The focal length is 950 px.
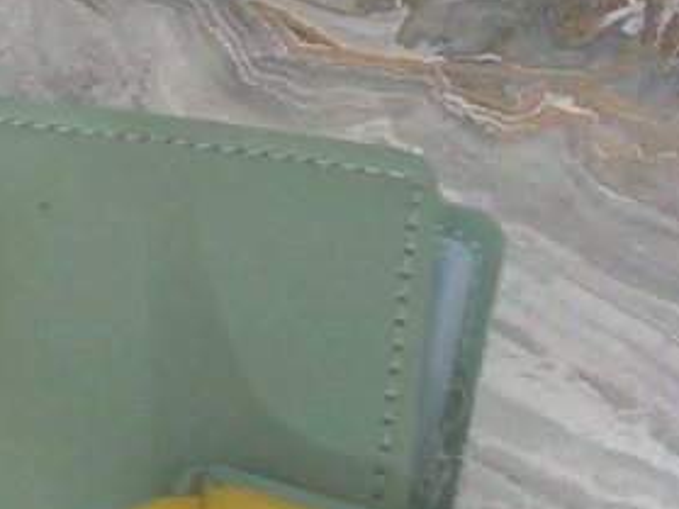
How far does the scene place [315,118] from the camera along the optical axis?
0.211m

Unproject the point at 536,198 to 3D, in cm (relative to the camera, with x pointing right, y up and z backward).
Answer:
(4.0, 1.2, -20.7)

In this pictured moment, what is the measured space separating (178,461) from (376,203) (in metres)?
0.037

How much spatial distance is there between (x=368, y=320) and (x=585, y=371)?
4.15 inches

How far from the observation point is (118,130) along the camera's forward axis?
114mm

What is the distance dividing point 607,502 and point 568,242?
52mm

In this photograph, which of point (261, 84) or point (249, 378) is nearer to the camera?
point (249, 378)

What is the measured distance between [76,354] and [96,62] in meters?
0.121

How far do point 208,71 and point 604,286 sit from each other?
3.79 inches

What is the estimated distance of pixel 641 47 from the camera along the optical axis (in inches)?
8.19

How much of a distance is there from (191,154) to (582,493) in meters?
0.125

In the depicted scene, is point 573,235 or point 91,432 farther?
point 573,235

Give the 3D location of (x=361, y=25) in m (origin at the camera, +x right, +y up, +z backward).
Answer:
(0.005, 0.051, -0.212)

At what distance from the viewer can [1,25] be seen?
218 mm

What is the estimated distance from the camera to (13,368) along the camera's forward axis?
0.112m

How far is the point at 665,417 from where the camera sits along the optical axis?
202 millimetres

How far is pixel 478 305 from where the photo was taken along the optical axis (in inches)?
4.35

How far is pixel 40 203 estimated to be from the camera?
113mm

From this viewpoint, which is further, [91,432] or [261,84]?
[261,84]

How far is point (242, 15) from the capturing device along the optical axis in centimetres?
21.4

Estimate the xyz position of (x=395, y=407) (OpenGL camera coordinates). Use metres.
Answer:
(0.006, -0.017, -0.109)
